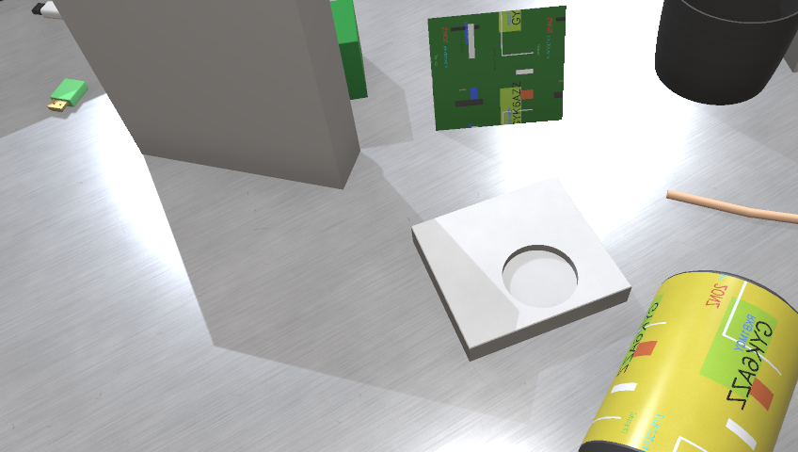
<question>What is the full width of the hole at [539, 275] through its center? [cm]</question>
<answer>4.4</answer>
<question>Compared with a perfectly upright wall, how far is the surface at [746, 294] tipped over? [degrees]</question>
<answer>89</answer>
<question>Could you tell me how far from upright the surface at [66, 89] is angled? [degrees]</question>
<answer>90</answer>
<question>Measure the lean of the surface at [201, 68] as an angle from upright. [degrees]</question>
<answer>0</answer>
